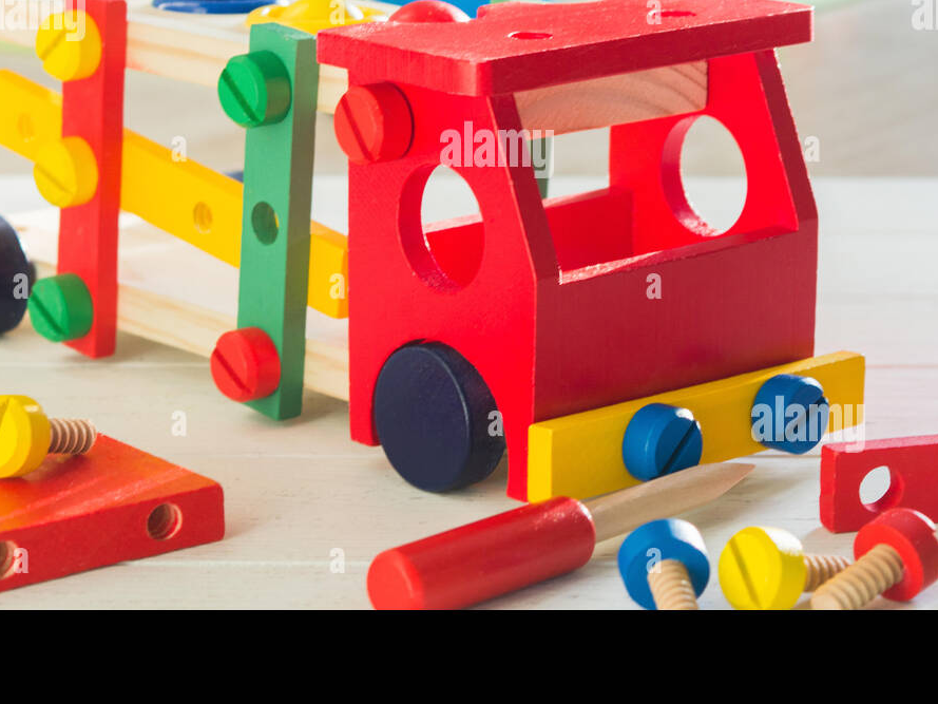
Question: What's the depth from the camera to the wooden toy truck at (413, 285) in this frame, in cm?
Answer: 61.0 centimetres.

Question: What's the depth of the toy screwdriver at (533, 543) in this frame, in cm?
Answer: 55.4 centimetres.

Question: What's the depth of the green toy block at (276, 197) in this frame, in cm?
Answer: 64.0 centimetres.

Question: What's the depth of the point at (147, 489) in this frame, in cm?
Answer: 57.4 centimetres.

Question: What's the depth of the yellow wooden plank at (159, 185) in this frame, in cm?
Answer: 67.5 centimetres.

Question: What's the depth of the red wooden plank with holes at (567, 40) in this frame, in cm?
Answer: 59.2 centimetres.

